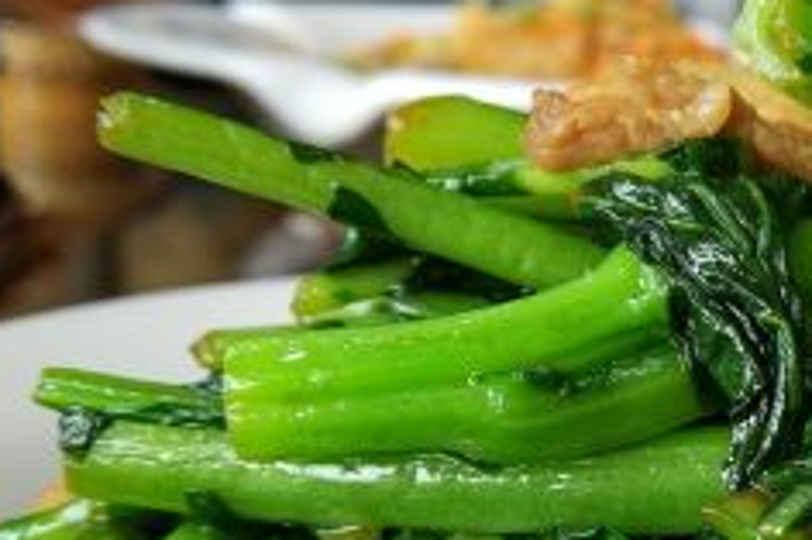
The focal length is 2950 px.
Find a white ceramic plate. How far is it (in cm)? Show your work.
Pixel: (290, 56)
Opposite edges: (77, 25), (531, 91)
Size in the image = √((531 - 77)² + (91 - 25)²) = 459 px
Actual size ≈ 13.9 cm
Depth = focal length · actual size / size in the image = 2950 · 13.9 / 459 = 89.3 cm
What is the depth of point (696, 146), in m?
0.49
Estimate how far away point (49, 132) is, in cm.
92.2
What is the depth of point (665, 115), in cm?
49.8
